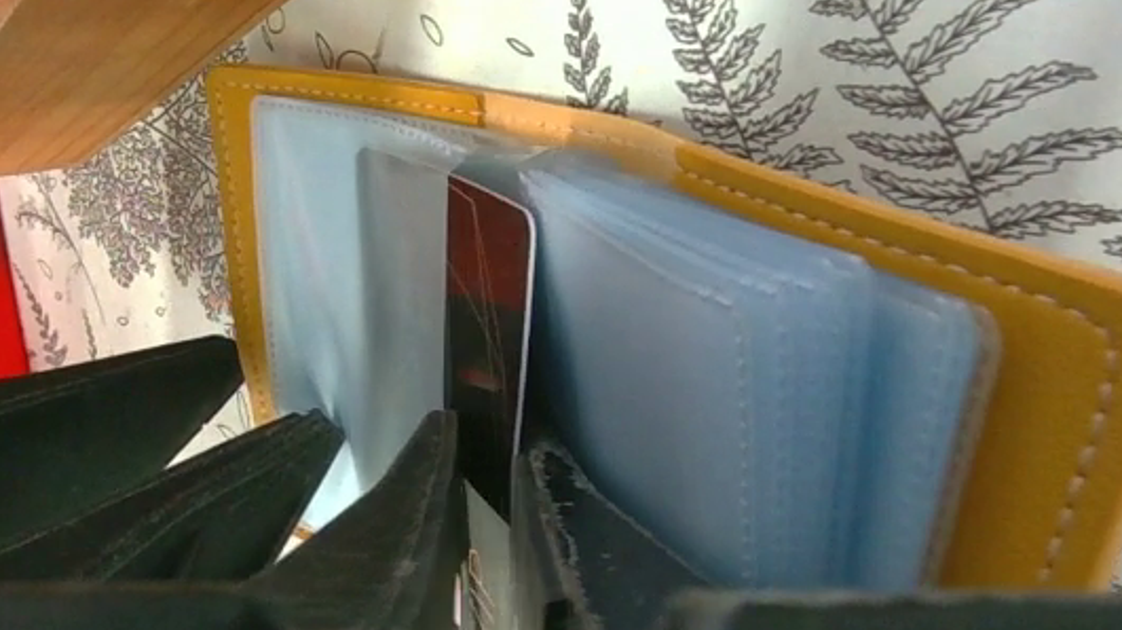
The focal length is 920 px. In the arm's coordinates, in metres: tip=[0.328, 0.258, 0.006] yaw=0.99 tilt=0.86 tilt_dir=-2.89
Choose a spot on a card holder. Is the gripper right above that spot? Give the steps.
Card holder: at (1093, 332)
Where the gripper would land: (490, 433)
Error right in the picture ≈ 0.079 m
Error up in the picture ≈ 0.038 m
Picture right, in the arm's axes = (cos(yaw), sin(yaw)) = (cos(0.99), sin(0.99)) = (0.549, 0.836)
Picture up, in the arm's axes = (-sin(yaw), cos(yaw)) = (-0.836, 0.549)
Move = error right × picture right + error up × picture up = 0.079 × (0.549, 0.836) + 0.038 × (-0.836, 0.549) = (0.012, 0.087) m
Goal = tip + move = (0.328, 0.258) + (0.012, 0.087) = (0.340, 0.345) m
Length of the move = √(0.012² + 0.087²) = 0.088 m
Lined up (within 0.02 m)? 0.088 ≥ 0.02, so no
